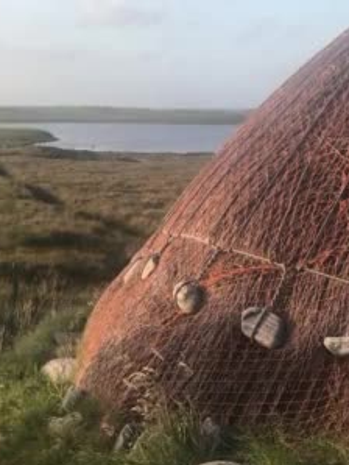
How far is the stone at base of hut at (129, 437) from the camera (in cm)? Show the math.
Edge pixels: (136, 423), (115, 452)
Real span: about 25.5 cm
Span in pixels = sqrt((136 - 115)^2 + (452 - 423)^2) = 36 px
Focal length: about 870 px
Depth = focal length * real span / span in pixels = 870 * 25.5 / 36 = 616.2 cm
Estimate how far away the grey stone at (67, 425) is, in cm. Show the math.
Edge pixels: (47, 428), (83, 419)
Real span: about 27.9 cm
Span in pixels = sqrt((83 - 47)^2 + (428 - 419)^2) = 37 px
Depth = focal length * real span / span in pixels = 870 * 27.9 / 37 = 656.0 cm
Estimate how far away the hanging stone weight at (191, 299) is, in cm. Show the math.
Edge pixels: (189, 280), (189, 315)
Real span: about 26.7 cm
Span in pixels = 315 - 280 = 35 px
Depth = focal length * real span / span in pixels = 870 * 26.7 / 35 = 663.7 cm
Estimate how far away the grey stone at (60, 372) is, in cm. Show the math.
Edge pixels: (40, 369), (75, 369)
Real span: about 33.2 cm
Span in pixels = 75 - 40 = 35 px
Depth = focal length * real span / span in pixels = 870 * 33.2 / 35 = 825.3 cm
